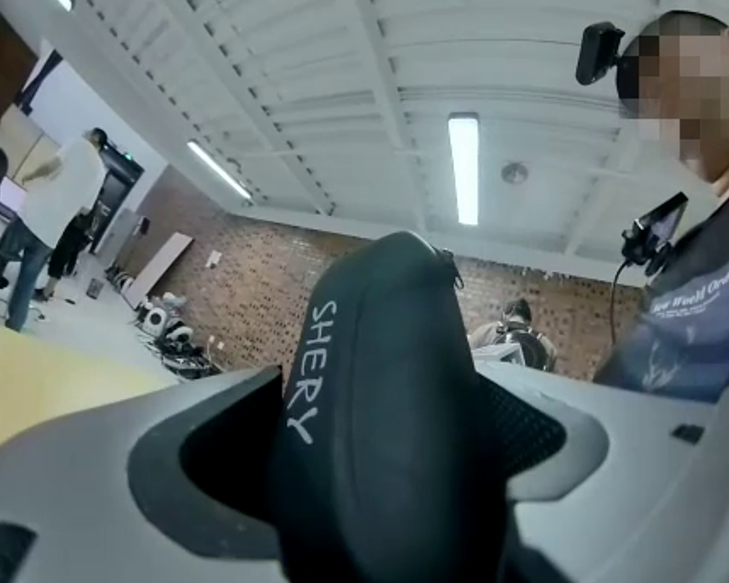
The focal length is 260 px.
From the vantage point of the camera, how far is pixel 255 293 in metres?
3.617

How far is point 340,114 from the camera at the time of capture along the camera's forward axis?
6.360ft

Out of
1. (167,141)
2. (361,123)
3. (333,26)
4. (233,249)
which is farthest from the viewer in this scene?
(233,249)

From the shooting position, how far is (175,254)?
176.76 inches

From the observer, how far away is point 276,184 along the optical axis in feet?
11.976

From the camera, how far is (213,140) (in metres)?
2.978

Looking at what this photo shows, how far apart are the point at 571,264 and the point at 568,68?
6.596 feet

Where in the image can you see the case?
(395, 429)

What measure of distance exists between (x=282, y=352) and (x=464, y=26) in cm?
354.5

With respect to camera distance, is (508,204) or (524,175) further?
(508,204)

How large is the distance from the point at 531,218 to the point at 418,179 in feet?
4.244

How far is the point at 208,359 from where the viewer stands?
3492 mm

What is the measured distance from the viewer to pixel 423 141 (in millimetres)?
1939

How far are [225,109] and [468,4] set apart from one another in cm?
272.1

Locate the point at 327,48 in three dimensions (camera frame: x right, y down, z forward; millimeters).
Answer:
(-292, -1710, 1318)

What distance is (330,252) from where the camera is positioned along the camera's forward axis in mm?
3421

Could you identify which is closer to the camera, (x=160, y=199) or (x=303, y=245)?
(x=303, y=245)

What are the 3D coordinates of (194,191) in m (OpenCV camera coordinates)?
(-4.226, -2.290, 5.349)
